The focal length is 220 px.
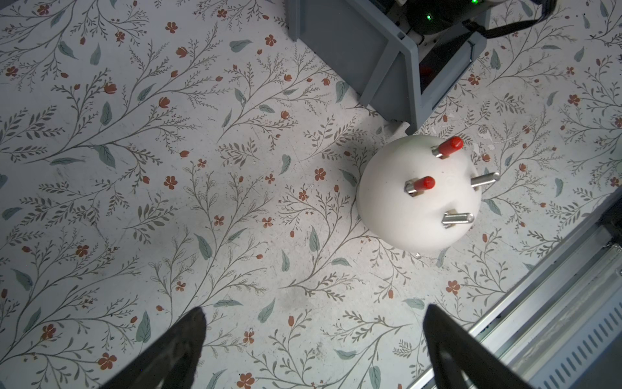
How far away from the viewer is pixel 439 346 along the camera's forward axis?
0.08m

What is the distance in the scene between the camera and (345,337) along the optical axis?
0.910ft

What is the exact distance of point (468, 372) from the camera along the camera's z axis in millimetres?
67

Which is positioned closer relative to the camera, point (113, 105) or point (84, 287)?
point (84, 287)

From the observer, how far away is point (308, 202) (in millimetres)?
297

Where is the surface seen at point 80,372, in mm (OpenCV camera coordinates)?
(-270, 195, 255)

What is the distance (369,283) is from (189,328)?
0.25 metres

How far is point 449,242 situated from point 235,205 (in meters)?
0.25

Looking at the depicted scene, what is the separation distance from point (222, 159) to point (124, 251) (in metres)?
0.16

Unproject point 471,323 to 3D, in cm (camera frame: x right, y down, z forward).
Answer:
(21.4, 16.1, 28.9)

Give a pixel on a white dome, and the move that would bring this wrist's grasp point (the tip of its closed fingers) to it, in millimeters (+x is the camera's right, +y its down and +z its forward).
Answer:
(402, 217), offset (83, -30, 105)

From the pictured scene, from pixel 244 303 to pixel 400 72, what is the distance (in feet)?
1.03

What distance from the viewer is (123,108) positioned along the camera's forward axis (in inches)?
11.72

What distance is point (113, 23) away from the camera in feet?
1.03

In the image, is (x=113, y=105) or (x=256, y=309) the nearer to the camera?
(x=256, y=309)

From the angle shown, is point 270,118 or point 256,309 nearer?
point 256,309

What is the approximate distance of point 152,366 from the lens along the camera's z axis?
0.216 feet

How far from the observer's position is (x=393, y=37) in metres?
0.20
